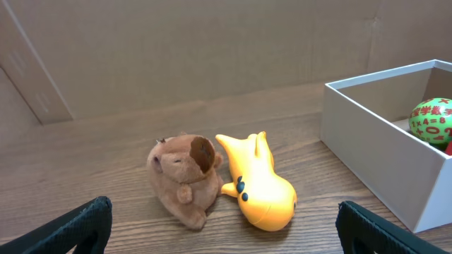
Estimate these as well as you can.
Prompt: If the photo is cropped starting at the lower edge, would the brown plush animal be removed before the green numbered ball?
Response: yes

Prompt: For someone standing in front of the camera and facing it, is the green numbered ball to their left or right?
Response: left

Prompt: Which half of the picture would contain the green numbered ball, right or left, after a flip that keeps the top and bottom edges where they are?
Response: left

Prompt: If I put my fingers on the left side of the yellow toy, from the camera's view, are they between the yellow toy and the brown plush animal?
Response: yes

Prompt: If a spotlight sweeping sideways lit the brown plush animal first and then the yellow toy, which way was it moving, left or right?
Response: right

